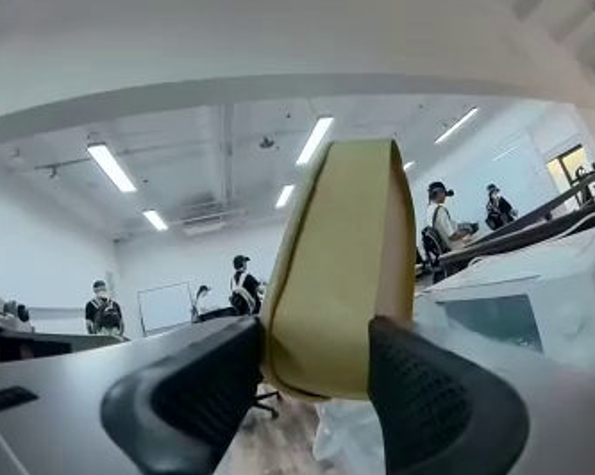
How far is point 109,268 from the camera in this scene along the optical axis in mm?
5622

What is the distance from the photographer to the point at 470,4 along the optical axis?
2.158 metres

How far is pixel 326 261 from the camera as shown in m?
0.109

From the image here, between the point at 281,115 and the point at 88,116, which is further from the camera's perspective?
the point at 281,115

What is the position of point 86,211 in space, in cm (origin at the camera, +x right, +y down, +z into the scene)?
(-406.2, -34.4, 454.6)

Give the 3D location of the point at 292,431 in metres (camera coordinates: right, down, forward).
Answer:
(-0.060, 1.539, 1.990)

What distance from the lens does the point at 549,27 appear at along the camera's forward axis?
259.1 cm

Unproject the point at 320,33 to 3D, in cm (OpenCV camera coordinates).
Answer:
(13.2, -127.4, 138.8)

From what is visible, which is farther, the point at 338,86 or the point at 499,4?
the point at 499,4

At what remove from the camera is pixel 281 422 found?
7.197 feet

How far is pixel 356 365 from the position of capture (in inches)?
3.97

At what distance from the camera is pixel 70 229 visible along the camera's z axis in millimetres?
4251

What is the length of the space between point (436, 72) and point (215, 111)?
269.7cm

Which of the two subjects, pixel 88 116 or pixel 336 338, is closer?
pixel 336 338

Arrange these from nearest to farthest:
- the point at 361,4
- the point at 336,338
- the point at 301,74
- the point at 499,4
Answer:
the point at 336,338 → the point at 301,74 → the point at 361,4 → the point at 499,4

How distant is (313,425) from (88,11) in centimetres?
320.2

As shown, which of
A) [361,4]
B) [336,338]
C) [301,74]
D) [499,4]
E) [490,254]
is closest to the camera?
[336,338]

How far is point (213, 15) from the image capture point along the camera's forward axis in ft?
4.028

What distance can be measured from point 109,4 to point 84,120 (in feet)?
2.527

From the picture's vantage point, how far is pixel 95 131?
276.7 cm

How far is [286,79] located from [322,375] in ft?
4.976

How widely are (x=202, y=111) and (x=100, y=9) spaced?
2112mm

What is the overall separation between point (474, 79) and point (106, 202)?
6.038 meters
